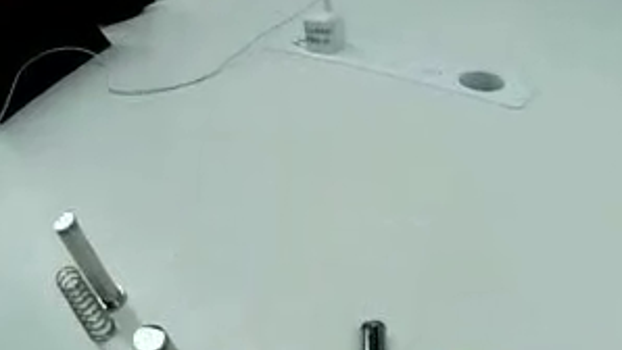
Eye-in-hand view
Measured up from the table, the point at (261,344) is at 0.00 m.
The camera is 0.17 m above the table.
